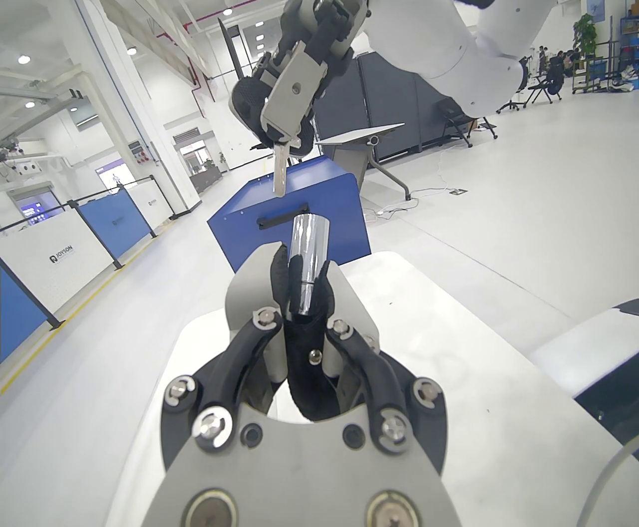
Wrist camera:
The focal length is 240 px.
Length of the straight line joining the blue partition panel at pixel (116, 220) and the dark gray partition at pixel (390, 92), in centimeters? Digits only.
484.8
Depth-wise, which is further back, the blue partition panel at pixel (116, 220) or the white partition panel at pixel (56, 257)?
blue partition panel
